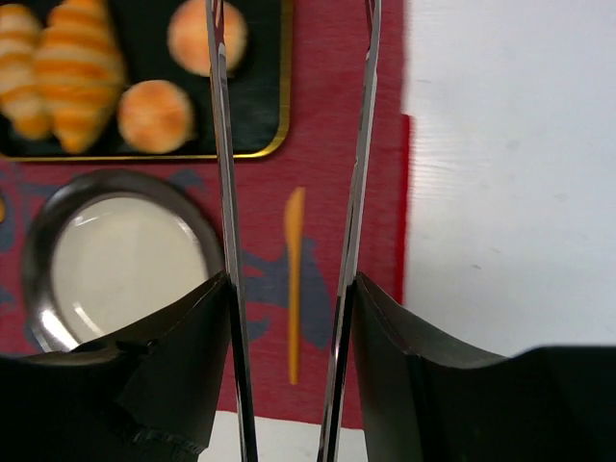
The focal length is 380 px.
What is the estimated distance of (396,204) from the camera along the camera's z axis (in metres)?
0.339

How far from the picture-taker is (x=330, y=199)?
348 mm

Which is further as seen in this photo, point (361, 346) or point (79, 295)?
point (79, 295)

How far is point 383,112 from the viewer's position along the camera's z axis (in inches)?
13.16

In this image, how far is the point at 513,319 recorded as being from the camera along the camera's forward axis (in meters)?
0.335

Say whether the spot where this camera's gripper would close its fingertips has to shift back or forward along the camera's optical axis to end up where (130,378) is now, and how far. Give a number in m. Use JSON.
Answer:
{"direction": "back", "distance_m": 0.087}

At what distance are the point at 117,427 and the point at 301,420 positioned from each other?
345 millimetres

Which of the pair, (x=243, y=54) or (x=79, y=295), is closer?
(x=243, y=54)

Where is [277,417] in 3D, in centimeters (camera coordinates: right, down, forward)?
(-3.1, 18.1, 37.6)

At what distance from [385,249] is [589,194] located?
17.7cm

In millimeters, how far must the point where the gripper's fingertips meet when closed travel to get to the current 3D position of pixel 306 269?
208

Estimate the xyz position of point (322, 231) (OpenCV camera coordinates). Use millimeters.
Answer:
(14, -5, 351)

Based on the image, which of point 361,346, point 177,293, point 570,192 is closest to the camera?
point 361,346

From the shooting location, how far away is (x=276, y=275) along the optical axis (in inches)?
14.29

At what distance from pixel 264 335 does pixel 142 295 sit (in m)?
0.131

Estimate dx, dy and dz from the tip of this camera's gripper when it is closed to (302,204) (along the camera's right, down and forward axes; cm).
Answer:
(0.1, -4.7, 20.3)

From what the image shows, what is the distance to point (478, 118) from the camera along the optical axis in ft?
1.068

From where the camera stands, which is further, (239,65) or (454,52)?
(239,65)

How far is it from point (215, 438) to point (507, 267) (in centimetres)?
33.8

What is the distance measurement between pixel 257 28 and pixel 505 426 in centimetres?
37.7

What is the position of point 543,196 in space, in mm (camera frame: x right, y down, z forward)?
(203, -34, 322)

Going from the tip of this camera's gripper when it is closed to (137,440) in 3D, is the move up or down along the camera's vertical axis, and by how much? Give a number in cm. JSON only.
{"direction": "down", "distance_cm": 2.1}

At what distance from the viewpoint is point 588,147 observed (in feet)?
1.027

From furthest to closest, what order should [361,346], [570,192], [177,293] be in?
[177,293] → [570,192] → [361,346]

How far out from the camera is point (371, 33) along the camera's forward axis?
0.331 meters

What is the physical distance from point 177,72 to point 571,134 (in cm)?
35.8

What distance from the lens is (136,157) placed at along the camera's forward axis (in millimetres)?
356
